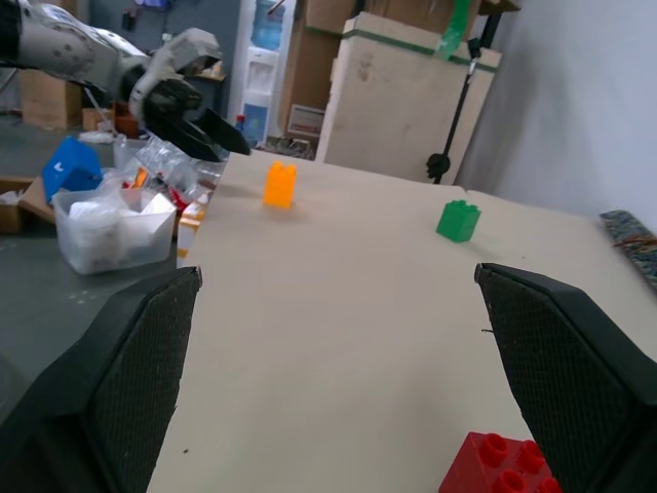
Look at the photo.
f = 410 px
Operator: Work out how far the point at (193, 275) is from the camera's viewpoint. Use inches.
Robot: about 3.9 in
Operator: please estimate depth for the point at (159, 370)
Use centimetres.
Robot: about 7.5 cm
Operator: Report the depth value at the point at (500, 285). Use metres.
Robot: about 0.093 m
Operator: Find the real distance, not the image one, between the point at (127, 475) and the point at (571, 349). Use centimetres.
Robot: about 7.5 cm
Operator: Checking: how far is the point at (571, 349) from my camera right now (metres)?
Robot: about 0.068 m
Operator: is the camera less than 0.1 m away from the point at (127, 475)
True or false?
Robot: true
